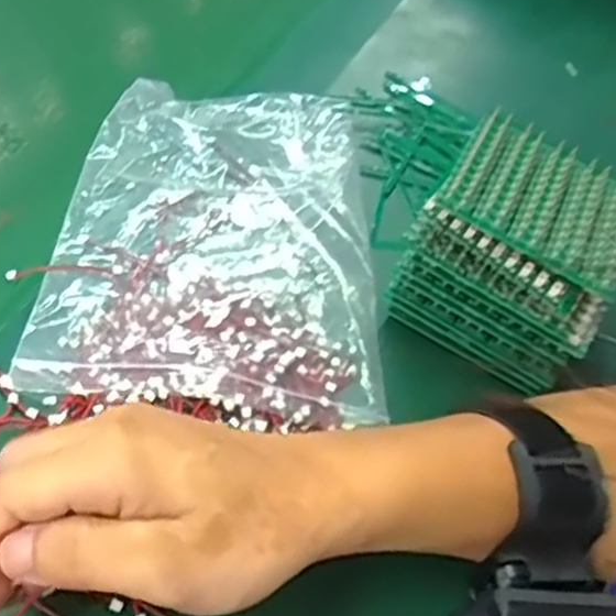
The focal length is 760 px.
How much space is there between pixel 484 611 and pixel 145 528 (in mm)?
125

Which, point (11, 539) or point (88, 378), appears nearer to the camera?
point (11, 539)

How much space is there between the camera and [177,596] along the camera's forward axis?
0.242 m

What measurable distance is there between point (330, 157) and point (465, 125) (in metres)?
0.105

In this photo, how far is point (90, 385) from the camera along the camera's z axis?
32.9cm

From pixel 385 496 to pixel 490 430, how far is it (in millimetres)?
57

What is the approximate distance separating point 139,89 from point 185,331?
197 millimetres

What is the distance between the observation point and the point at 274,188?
1.470 feet

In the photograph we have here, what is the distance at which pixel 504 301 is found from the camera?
1.182 feet

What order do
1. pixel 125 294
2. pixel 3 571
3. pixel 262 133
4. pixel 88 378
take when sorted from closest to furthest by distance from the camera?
pixel 3 571 → pixel 88 378 → pixel 125 294 → pixel 262 133

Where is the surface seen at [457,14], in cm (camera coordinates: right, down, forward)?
(12.5, -24.6, 62.8)

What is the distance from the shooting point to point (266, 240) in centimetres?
42.5

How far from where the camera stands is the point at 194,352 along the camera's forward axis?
1.122 feet

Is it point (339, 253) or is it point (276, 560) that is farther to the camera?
point (339, 253)

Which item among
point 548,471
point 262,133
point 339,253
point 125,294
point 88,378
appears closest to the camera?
point 548,471

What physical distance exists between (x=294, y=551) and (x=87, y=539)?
66mm

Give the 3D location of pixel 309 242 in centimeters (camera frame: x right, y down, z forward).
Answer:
(0.1, -3.7, 42.8)

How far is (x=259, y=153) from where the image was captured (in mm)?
458

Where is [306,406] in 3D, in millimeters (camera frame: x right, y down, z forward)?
(-1, 45, 353)

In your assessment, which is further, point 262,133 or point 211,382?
point 262,133

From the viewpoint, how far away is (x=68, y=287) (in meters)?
0.360

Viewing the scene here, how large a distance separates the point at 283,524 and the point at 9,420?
14.5cm

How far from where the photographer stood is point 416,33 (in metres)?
0.587
